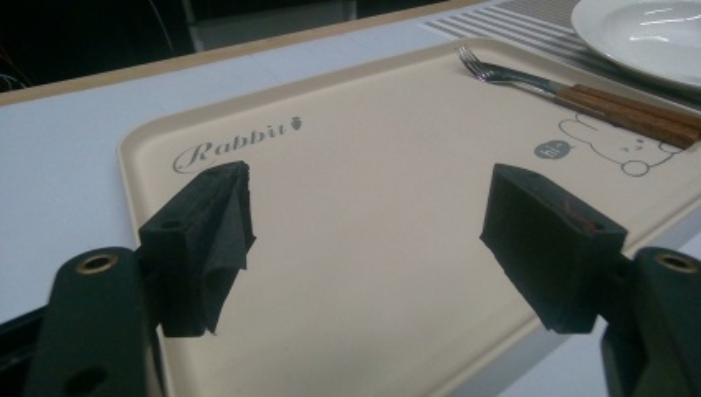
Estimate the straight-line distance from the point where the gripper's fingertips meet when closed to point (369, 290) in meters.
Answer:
0.082

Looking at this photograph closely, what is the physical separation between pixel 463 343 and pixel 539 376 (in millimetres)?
31

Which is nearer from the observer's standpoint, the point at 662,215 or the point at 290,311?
the point at 290,311

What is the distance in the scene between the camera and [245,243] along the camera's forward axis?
0.106 metres

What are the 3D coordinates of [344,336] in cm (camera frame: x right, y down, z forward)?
(-0.3, 6.0, 15.7)

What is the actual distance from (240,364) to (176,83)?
30.0 cm

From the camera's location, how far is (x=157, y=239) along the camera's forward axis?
0.241 feet

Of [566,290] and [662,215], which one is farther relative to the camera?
[662,215]

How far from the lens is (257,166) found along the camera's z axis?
246 millimetres

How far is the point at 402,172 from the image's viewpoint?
238 mm

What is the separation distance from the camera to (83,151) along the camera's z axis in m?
0.267

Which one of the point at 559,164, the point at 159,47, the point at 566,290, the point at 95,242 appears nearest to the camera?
the point at 566,290

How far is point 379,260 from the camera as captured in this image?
18.6 cm

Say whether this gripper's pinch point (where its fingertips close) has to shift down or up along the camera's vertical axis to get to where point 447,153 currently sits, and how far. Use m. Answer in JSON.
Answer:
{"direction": "up", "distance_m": 0.028}

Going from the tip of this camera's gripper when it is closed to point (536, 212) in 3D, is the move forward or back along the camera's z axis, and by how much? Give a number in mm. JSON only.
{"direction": "back", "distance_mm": 22}

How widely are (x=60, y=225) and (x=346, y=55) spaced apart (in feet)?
1.004

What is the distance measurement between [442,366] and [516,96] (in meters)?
0.254

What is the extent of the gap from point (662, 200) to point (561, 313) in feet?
0.647

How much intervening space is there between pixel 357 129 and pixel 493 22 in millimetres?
320

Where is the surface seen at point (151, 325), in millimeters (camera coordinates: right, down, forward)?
(-35, 22, 63)

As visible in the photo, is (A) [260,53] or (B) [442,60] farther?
(A) [260,53]

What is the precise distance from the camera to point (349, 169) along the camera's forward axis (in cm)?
24.2

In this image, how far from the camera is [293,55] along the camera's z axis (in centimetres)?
39.9

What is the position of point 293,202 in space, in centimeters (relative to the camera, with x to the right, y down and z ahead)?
(-3.5, 0.2, 21.9)

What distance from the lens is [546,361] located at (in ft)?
0.489

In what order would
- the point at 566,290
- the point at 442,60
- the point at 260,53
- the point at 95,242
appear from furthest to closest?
the point at 260,53 > the point at 442,60 > the point at 95,242 > the point at 566,290

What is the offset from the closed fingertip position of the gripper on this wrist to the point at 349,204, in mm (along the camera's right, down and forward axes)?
(-5, 8, 109)
